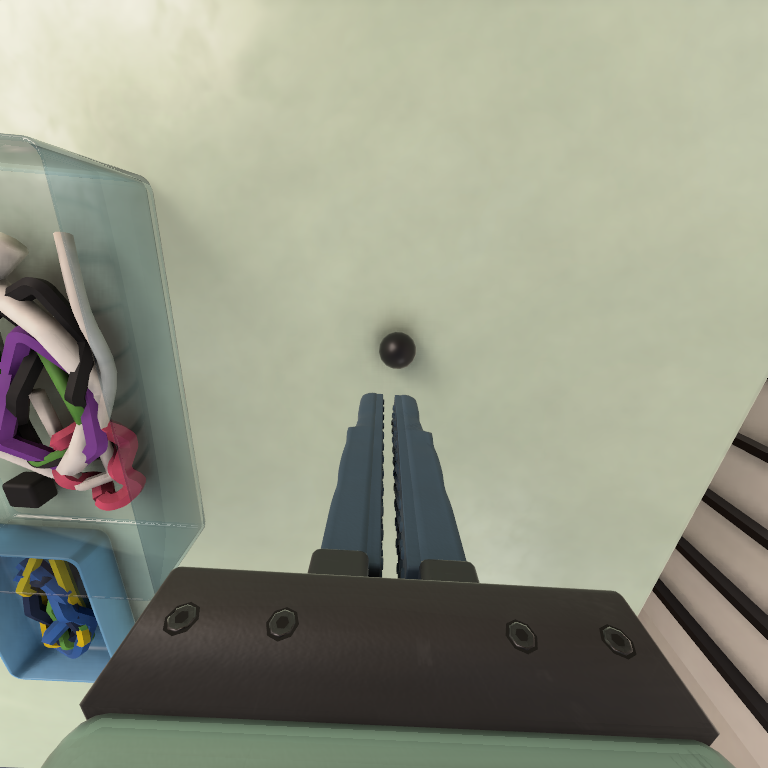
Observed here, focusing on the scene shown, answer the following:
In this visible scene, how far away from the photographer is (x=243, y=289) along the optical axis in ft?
0.983

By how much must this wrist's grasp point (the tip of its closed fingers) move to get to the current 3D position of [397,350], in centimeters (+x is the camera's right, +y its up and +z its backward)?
(1.0, 4.3, -11.9)

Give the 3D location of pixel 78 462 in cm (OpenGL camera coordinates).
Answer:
(-30.2, -7.7, -31.6)

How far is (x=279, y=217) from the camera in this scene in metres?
0.278

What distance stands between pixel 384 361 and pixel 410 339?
0.031 m

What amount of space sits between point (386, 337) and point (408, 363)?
0.031 m

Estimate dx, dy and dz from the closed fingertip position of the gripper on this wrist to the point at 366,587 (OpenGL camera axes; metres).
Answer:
(-0.005, -0.022, 0.112)

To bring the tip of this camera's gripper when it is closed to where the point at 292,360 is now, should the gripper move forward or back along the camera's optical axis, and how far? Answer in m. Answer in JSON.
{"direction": "forward", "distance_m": 0.157}

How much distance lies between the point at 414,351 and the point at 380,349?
31 millimetres

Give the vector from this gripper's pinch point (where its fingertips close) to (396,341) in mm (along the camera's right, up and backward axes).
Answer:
(9, 51, -120)

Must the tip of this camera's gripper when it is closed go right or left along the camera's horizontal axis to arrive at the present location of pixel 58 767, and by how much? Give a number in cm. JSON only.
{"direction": "left", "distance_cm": 3.6}

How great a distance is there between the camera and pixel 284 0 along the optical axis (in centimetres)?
22.8

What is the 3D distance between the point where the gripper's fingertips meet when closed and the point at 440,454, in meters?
0.217

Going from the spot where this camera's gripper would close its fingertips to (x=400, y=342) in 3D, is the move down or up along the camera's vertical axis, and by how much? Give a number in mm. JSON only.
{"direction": "up", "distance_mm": 50}

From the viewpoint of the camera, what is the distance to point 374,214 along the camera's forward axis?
27.7cm

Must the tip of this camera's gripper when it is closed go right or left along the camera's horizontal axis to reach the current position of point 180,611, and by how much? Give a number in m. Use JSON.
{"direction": "left", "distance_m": 0.033}

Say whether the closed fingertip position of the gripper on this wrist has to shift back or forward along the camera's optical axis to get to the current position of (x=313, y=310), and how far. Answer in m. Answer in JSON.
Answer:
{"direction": "forward", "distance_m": 0.139}

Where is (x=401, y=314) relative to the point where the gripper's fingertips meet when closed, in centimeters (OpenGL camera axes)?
(1.5, 8.0, -14.0)

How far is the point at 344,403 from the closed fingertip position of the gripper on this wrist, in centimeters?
18.0

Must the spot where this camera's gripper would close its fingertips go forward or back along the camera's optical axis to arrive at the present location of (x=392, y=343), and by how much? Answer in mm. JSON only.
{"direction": "forward", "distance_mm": 120}
